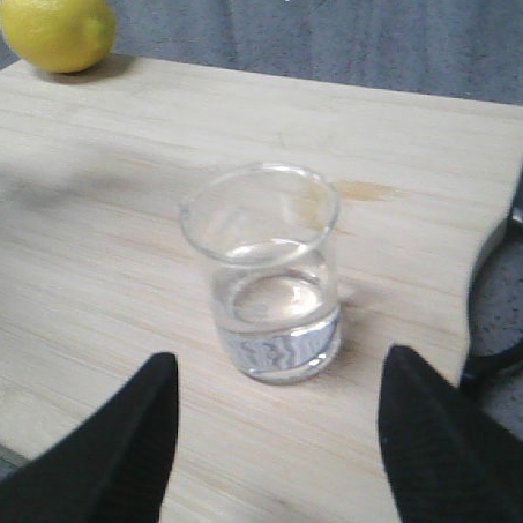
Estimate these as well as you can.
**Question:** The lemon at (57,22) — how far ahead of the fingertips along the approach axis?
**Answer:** Estimated 11.6 inches.

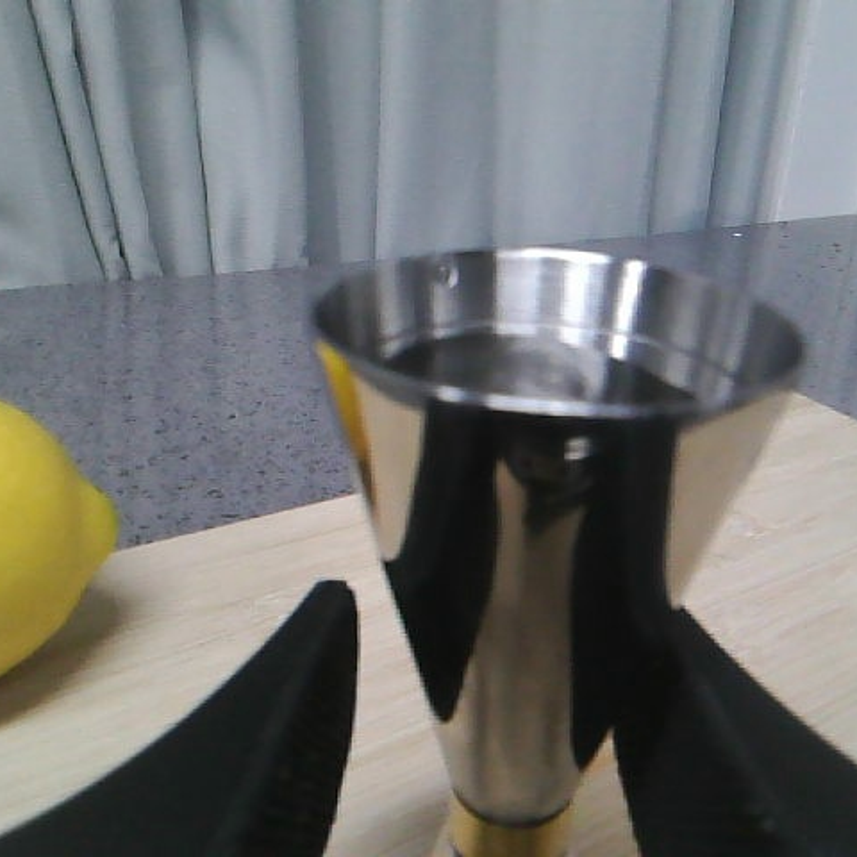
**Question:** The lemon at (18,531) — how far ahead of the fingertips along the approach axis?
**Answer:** Estimated 2.2 inches.

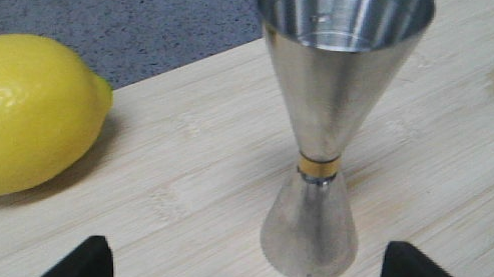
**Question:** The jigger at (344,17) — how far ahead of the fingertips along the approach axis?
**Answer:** Estimated 2.0 inches.

